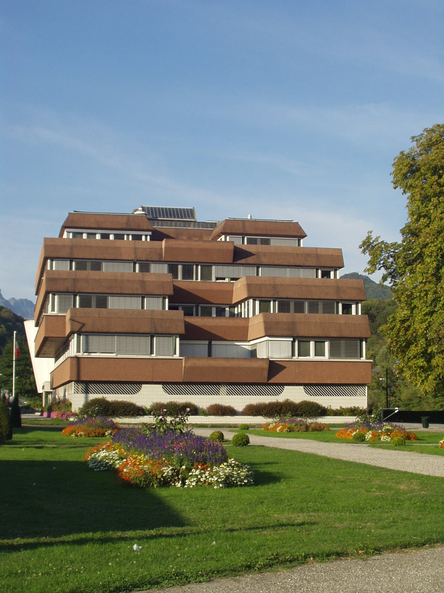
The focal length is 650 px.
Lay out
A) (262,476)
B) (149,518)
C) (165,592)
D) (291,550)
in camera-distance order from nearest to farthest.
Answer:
1. (165,592)
2. (291,550)
3. (149,518)
4. (262,476)

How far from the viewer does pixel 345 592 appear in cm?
679

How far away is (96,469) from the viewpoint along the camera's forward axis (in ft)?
52.8

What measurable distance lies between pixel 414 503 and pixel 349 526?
2409 mm

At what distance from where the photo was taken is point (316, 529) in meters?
9.42

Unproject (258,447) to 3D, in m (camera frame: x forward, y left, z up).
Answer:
(23.14, -1.30, -5.37)

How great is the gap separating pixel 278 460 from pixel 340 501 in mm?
6516

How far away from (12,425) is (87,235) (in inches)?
1073

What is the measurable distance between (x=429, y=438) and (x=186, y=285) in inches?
1160

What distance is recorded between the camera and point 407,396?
77688 mm

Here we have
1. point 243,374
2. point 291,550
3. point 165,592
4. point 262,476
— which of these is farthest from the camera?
point 243,374

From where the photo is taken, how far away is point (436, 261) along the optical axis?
90.4ft

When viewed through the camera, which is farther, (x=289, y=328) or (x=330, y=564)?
(x=289, y=328)

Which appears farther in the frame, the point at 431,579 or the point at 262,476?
the point at 262,476

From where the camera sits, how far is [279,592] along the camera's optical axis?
678 centimetres

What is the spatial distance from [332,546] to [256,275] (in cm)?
4741

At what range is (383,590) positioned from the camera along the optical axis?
685cm

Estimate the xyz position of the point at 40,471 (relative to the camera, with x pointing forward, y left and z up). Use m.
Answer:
(15.62, 4.38, -4.21)

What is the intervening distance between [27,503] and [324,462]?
352 inches

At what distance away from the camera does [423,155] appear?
3120cm

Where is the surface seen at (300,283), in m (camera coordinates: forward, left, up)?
(52.78, -6.40, 1.04)

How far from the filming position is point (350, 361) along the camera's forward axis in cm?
4978

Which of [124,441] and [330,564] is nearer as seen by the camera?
[330,564]
